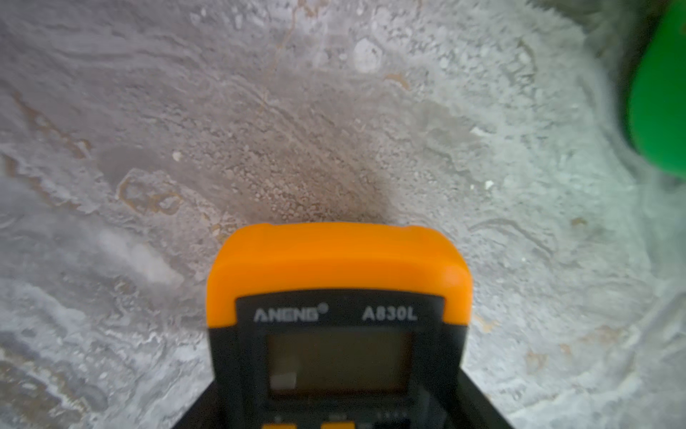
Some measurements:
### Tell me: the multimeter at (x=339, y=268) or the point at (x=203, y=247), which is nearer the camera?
The multimeter at (x=339, y=268)

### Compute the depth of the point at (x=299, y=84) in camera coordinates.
8.5 centimeters

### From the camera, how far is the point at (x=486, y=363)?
12.6 centimeters

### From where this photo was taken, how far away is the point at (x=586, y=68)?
9.5 centimeters

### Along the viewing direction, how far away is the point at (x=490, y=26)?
8.7 centimeters

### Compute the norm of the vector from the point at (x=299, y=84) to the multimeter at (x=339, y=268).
6.3 centimeters

